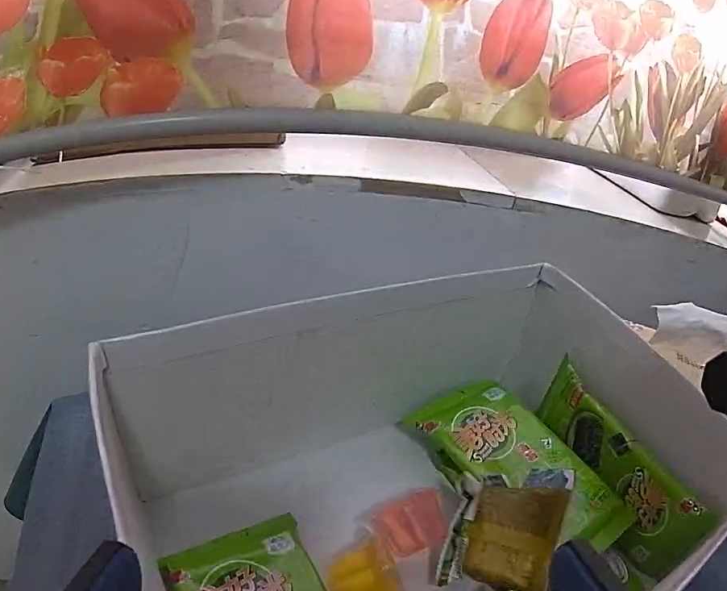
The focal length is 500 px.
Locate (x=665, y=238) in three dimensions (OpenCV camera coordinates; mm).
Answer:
(337, -81, 486)

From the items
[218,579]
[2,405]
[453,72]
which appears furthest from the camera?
[2,405]

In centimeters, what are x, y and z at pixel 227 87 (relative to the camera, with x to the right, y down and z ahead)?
(-9.0, -14.7, 31.3)

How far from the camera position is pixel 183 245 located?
1.271ft

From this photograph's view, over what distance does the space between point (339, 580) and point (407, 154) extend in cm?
38.3

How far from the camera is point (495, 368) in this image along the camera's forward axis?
1.165ft

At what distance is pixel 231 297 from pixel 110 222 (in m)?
0.125

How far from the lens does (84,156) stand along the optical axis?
0.375m

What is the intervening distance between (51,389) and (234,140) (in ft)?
0.976

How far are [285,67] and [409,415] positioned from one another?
255 millimetres

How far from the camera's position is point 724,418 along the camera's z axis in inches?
8.60

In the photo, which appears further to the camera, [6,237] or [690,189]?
[690,189]

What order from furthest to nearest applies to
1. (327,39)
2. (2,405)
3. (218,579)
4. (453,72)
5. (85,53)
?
(2,405)
(453,72)
(327,39)
(85,53)
(218,579)

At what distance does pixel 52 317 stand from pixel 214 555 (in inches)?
11.30

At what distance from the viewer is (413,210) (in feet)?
1.369

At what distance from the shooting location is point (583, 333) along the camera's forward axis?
0.309m

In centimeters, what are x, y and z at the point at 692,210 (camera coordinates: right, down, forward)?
(43.6, -13.8, 55.5)

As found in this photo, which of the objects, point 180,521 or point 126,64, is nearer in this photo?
point 180,521

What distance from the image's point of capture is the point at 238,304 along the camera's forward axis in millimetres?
426

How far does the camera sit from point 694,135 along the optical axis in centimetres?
44.6

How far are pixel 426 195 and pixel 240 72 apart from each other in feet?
0.603

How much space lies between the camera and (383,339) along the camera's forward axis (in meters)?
0.282

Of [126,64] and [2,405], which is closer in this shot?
[126,64]
